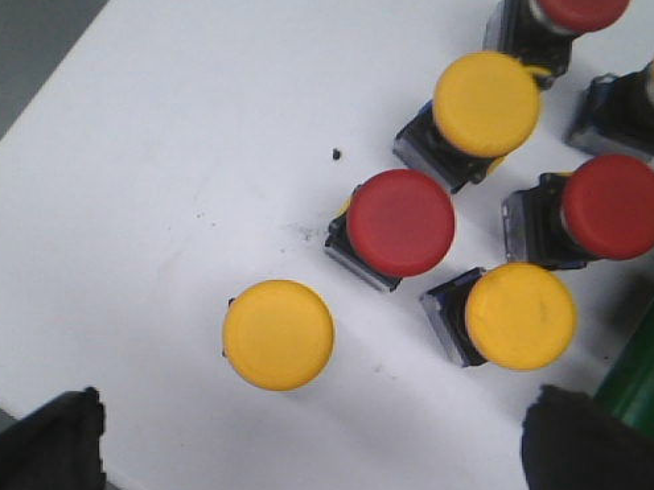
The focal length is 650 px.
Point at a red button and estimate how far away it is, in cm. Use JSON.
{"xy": [402, 222], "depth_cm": 22.4}
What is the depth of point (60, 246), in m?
0.290
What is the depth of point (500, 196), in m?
0.303
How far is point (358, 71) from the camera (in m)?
0.305
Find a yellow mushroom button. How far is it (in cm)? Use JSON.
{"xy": [519, 308], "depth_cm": 22.6}
